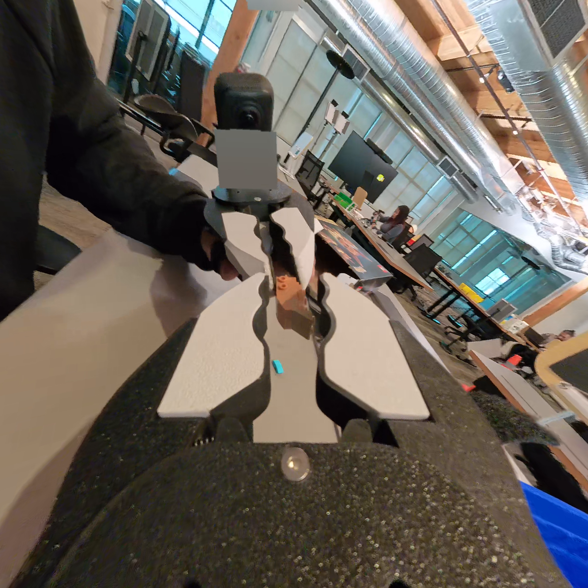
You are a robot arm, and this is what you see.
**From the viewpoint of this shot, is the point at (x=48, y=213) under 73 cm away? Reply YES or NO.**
NO.

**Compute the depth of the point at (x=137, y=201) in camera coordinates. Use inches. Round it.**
Approximately 12 in.

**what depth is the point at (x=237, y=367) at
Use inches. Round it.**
Approximately 3 in.

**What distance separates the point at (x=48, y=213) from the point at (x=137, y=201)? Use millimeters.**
Approximately 1436 mm.

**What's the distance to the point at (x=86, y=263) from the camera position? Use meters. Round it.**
Approximately 0.24 m.

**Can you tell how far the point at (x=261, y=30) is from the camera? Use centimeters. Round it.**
Approximately 442 cm.

